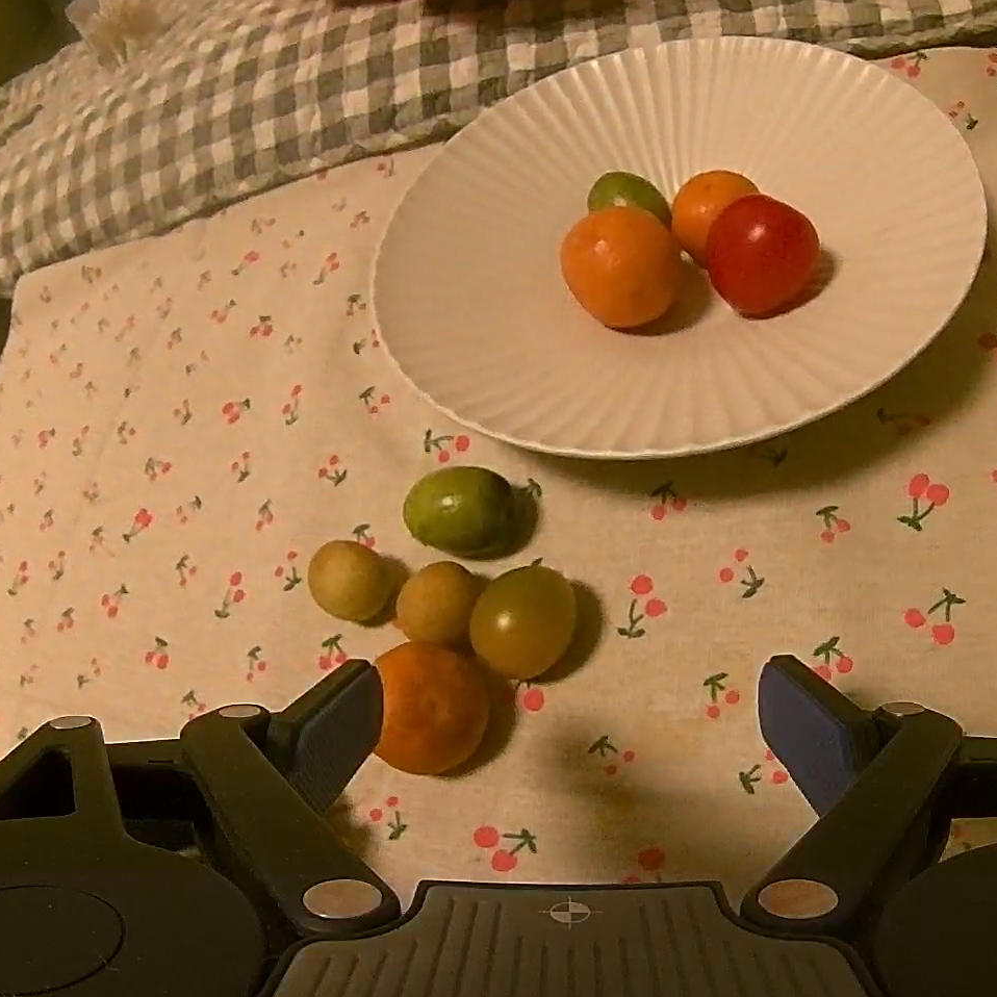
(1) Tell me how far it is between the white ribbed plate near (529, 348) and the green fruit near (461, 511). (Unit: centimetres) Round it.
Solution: That's roughly 6 cm.
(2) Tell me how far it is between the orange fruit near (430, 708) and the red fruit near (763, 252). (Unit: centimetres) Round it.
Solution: That's roughly 17 cm.
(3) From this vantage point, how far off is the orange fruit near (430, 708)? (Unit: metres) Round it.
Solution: Approximately 0.20 m.
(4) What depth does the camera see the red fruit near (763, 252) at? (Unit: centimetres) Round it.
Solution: It's roughly 23 cm from the lens.
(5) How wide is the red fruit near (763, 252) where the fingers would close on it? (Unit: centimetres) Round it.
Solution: The red fruit near (763, 252): about 4 cm.
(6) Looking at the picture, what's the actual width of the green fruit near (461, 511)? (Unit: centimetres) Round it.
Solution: Somewhere near 4 cm.
